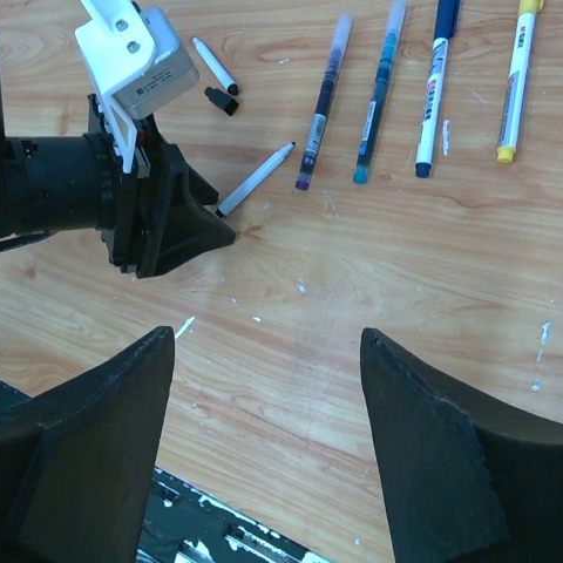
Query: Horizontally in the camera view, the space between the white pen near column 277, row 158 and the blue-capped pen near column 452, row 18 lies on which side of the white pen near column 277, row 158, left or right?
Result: right
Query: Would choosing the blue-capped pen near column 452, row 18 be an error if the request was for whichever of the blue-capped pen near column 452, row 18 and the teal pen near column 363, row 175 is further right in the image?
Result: no
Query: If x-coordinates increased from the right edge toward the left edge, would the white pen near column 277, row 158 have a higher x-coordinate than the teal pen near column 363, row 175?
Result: yes
